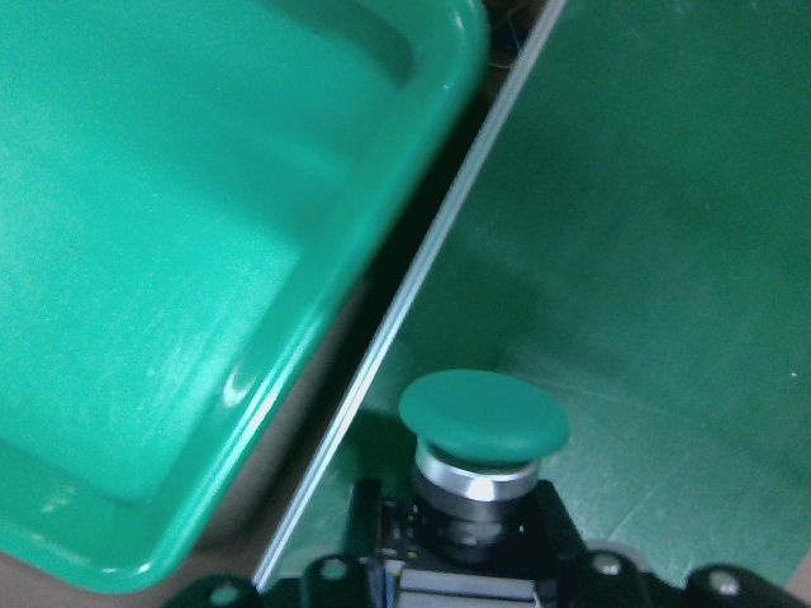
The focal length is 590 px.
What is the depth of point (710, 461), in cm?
17.6
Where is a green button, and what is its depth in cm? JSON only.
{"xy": [488, 418], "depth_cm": 13.5}
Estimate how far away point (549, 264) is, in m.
0.16
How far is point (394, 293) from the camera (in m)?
0.23
